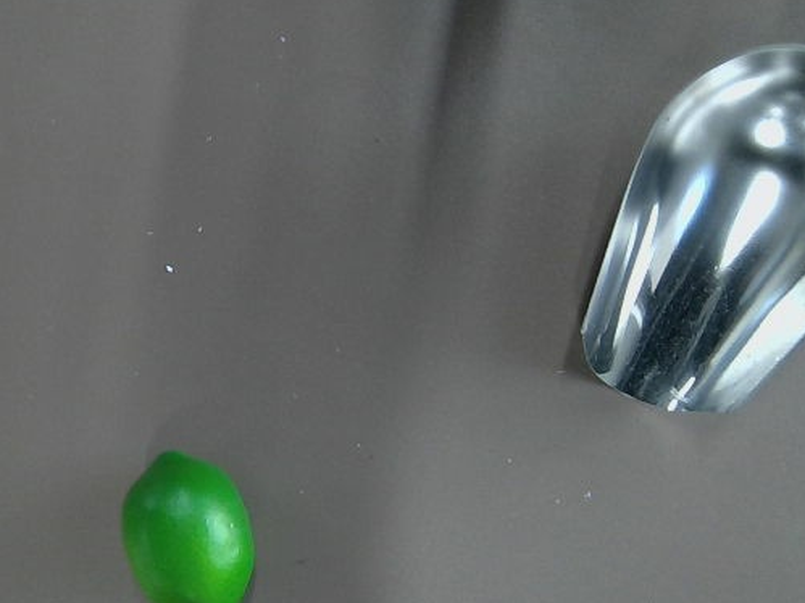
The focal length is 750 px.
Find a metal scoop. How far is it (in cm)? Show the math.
Position in the image: (717, 278)
Edge pixels: (675, 410), (797, 46)
Span in pixels = sqrt((797 - 675)**2 + (410 - 46)**2) = 384 px
Actual span ~ 15.0 cm
Distance = focal length * actual span / span in pixels = 750 * 15.0 / 384 = 29.3 cm
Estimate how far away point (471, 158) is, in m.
0.333
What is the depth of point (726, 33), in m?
0.323
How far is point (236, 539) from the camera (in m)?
0.306
